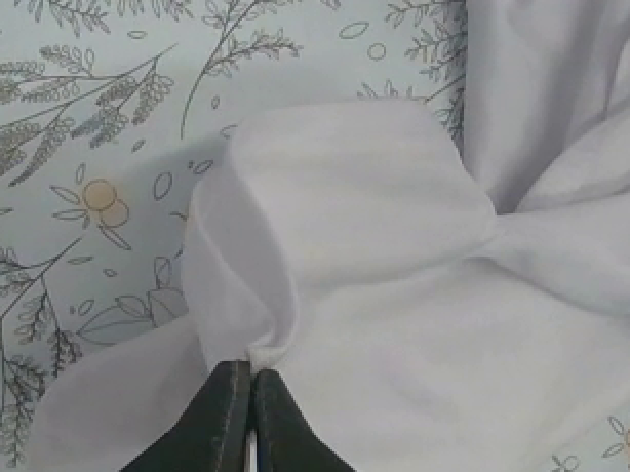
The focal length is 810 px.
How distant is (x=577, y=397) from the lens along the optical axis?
1.006ft

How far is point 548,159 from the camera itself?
317mm

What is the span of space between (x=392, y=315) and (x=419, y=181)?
0.163 ft

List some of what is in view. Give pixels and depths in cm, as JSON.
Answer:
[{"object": "white cloth", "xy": [600, 200], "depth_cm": 28.8}]

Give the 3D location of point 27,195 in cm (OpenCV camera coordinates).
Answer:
(-9.4, -1.3, 25.8)

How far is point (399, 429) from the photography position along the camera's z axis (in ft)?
0.902

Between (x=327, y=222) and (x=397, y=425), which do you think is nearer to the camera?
(x=327, y=222)

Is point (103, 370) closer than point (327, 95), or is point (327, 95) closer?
point (103, 370)

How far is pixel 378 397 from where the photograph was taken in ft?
0.888

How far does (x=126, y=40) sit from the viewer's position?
10.42 inches

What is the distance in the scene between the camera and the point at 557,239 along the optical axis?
0.917 ft

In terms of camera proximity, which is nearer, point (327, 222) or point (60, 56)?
point (327, 222)

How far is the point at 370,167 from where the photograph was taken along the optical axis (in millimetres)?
233

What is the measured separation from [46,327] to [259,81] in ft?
0.363

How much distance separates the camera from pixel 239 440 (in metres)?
0.105

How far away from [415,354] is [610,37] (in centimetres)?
14.5

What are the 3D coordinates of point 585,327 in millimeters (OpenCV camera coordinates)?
(98, 34, 299)
